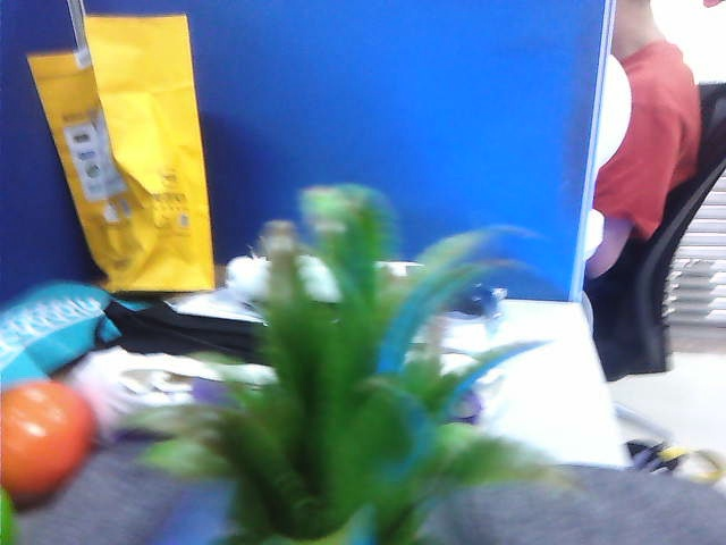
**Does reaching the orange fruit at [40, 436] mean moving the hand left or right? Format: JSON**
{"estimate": "left"}

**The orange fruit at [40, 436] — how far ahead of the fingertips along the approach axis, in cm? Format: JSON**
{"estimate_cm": 16.3}

